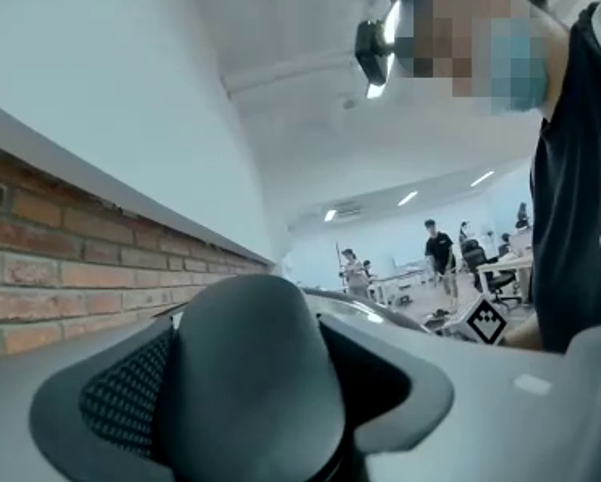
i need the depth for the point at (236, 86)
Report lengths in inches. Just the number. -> 68.8
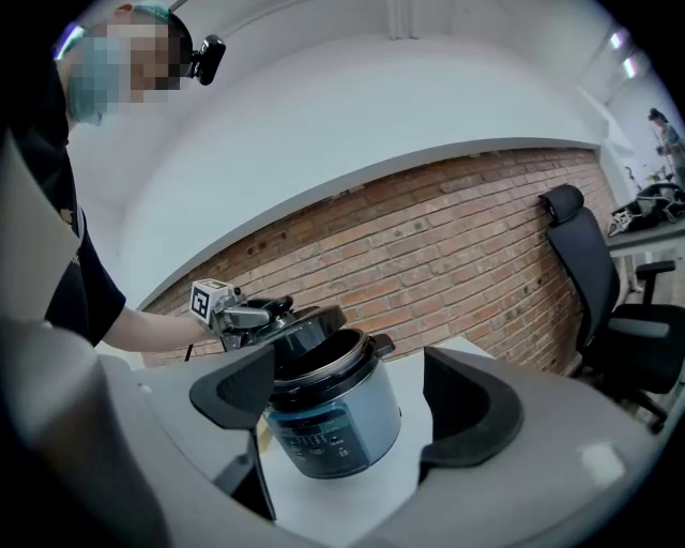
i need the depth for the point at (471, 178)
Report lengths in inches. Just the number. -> 22.0
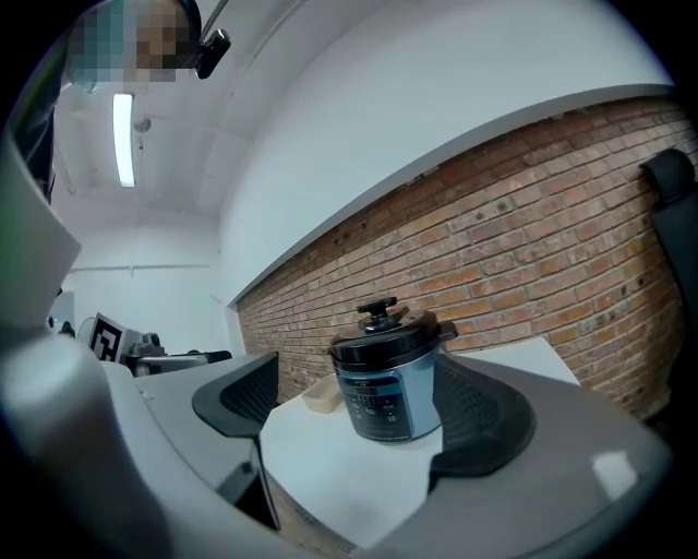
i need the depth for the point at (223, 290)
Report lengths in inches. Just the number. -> 91.3
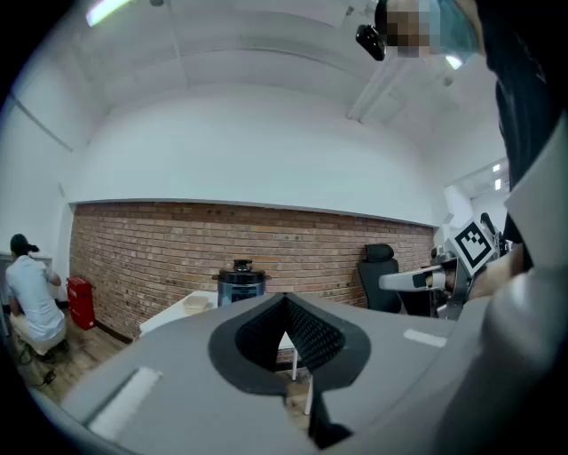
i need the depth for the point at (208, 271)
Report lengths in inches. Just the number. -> 36.2
